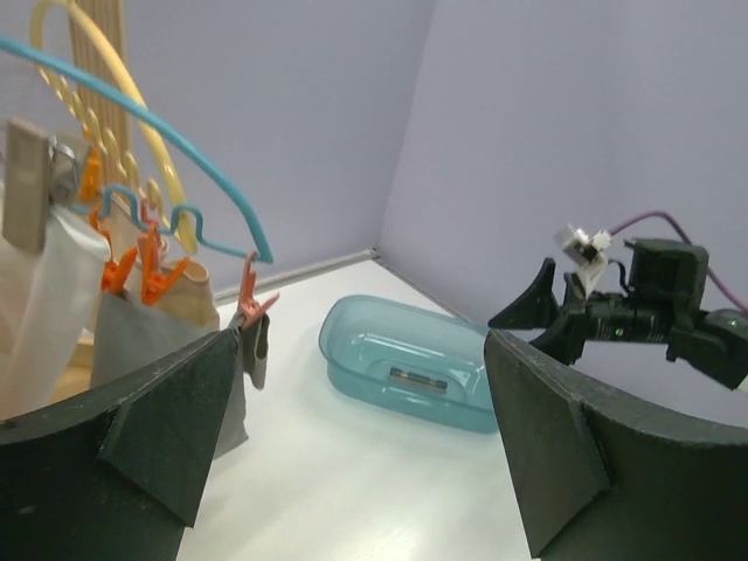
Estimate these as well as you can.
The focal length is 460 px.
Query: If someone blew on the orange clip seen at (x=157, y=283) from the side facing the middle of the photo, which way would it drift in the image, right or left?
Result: left
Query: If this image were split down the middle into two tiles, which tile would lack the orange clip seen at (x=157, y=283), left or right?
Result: right
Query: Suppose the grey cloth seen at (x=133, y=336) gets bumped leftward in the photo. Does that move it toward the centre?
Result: no
